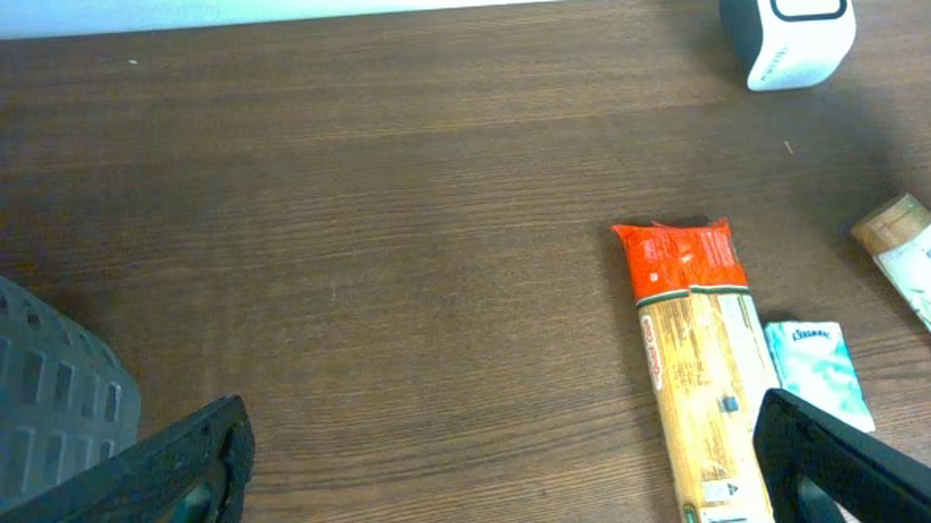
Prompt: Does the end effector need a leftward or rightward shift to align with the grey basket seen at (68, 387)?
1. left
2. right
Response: 1

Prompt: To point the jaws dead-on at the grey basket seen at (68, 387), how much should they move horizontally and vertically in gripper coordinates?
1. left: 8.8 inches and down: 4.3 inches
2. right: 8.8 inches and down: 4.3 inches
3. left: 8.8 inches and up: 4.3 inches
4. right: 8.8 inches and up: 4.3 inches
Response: 1

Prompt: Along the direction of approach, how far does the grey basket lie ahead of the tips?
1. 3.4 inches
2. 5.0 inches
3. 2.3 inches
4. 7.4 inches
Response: 2

